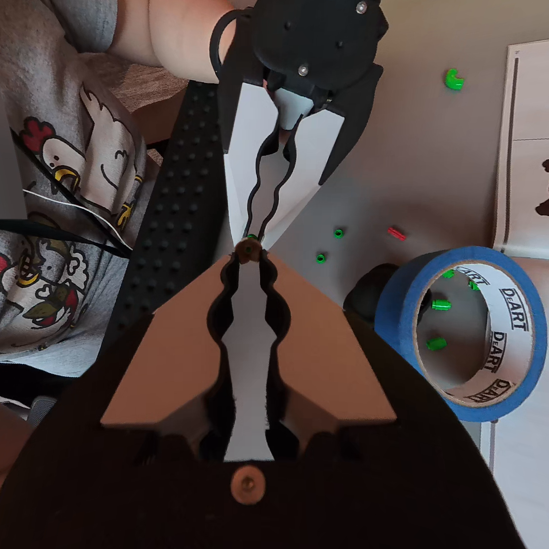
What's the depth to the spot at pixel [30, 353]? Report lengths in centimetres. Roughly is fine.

I'd say 32 centimetres.

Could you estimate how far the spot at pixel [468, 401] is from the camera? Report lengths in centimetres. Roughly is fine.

17 centimetres, roughly.

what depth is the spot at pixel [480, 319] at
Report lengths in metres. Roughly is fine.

0.22 metres.

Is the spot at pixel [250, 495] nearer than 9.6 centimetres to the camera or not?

yes

